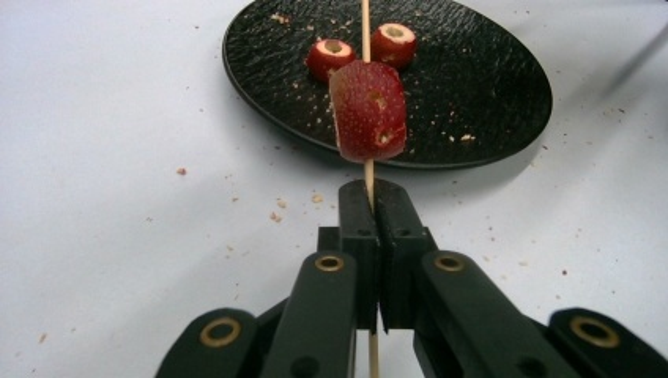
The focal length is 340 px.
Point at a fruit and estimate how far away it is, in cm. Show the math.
Location: (364, 84)
Opposite edges: (362, 62), (376, 159)
Size in the image = √((376 - 362)² + (159 - 62)²) = 98 px
Actual size ≈ 2.4 cm
Depth = focal length · actual size / size in the image = 340 · 2.4 / 98 = 8.3 cm
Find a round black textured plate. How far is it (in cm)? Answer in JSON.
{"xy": [476, 85], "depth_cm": 22.7}
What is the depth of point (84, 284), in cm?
13.2
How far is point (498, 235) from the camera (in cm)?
16.7
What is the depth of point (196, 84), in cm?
21.5
